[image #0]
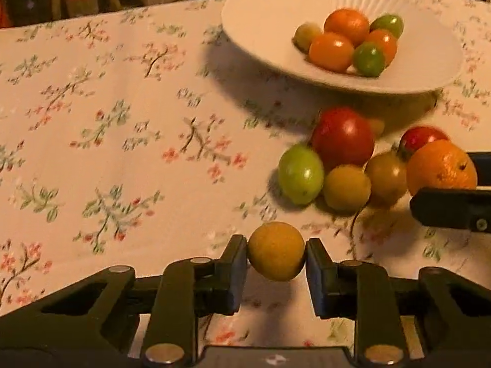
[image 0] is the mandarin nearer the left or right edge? right
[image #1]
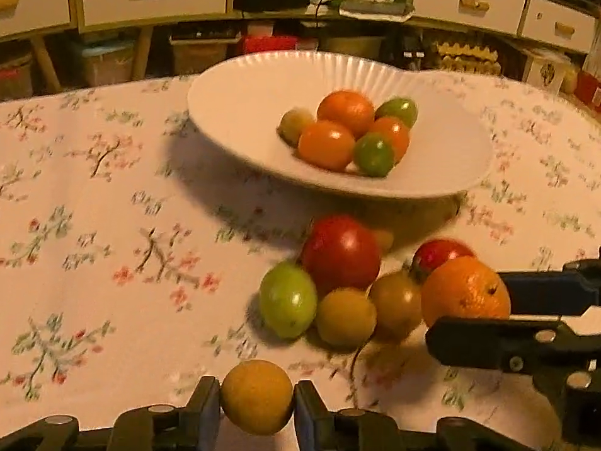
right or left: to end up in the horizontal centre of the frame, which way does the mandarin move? left
